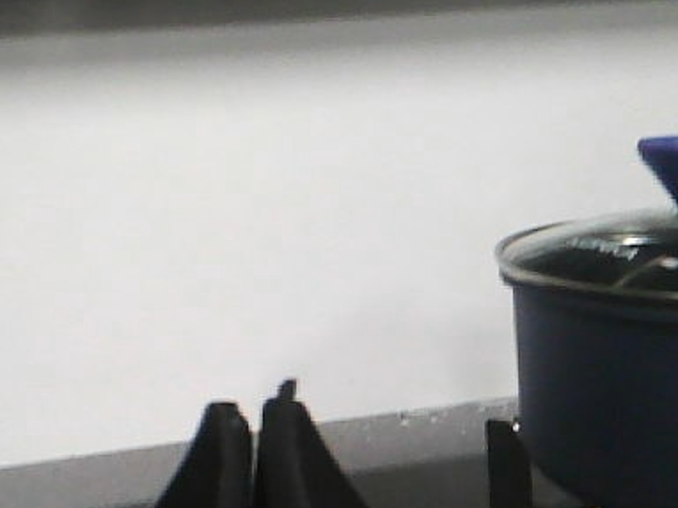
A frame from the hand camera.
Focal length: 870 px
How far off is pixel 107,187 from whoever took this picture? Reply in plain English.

Pixel 107,187 sits about 21.8 in away.

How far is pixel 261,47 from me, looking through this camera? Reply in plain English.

It's roughly 22.3 in from the lens.

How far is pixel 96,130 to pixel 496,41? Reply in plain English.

They're about 11.0 in apart.

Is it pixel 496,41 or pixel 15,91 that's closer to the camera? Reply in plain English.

It's pixel 15,91.

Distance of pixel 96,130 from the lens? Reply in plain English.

I'd estimate 21.5 in.

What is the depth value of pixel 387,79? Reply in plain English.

Around 23.4 in.

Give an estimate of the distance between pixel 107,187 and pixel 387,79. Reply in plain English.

Roughly 8.0 in.

